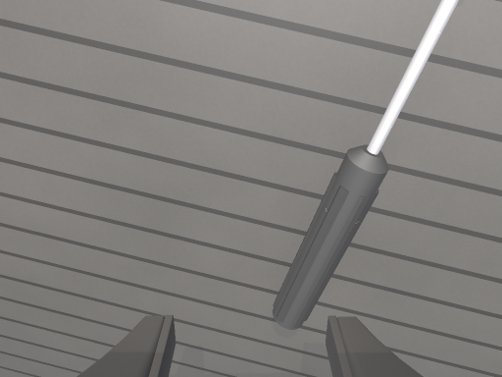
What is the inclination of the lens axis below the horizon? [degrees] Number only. 55
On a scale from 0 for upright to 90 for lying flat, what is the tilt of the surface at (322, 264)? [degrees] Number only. 83
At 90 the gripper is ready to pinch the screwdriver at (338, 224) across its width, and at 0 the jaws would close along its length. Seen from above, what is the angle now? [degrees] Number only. 76
